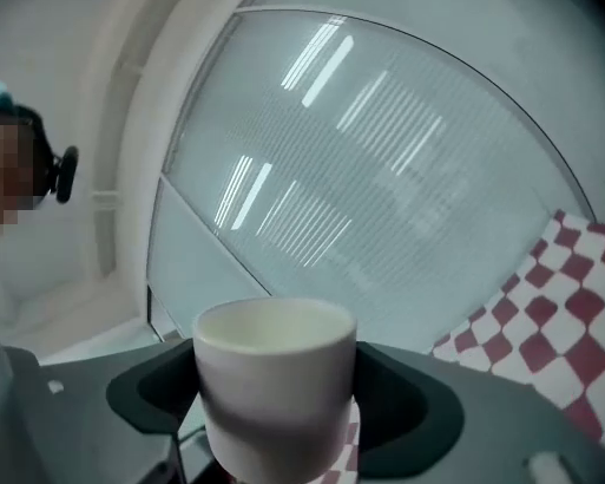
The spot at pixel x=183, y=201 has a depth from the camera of 959 millimeters.
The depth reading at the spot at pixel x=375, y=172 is 558 millimeters.
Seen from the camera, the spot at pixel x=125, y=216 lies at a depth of 1526 millimeters.
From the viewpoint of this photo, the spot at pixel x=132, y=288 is 1851 millimeters away.
